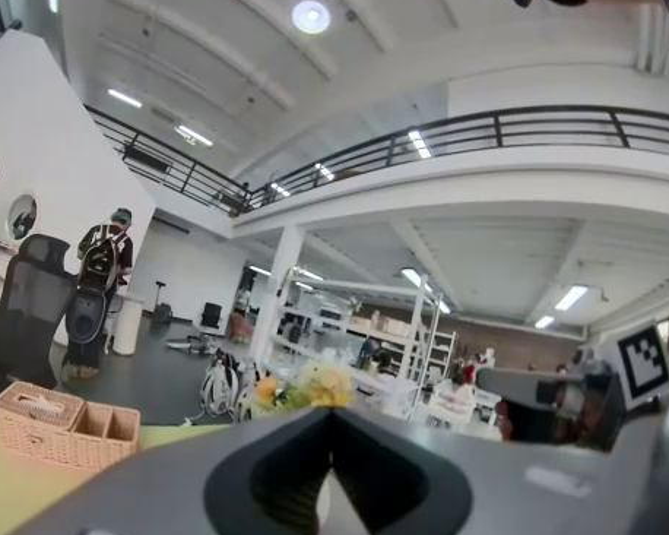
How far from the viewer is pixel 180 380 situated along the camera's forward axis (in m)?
2.01

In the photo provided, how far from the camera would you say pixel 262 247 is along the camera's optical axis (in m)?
5.37

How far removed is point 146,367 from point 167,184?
3850 millimetres

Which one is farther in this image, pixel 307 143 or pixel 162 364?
pixel 307 143

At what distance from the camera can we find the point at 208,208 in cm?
444.8

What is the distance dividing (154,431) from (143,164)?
5260 millimetres

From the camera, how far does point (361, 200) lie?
8.243 feet

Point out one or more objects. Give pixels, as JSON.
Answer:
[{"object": "flower", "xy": [301, 388]}]

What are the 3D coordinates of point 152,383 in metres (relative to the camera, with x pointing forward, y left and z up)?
(1.684, 1.912, -1.152)

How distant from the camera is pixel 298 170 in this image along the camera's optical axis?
4141mm

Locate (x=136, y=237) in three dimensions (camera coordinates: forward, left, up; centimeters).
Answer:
(238.0, 264.0, 49.8)

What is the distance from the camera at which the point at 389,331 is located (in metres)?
1.88

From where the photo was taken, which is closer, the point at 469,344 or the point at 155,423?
the point at 155,423

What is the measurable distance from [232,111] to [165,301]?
5461 mm

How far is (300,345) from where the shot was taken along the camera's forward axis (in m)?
2.50

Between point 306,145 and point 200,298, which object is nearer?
point 200,298

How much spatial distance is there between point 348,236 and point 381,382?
2.81m

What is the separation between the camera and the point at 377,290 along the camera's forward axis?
2.08 metres
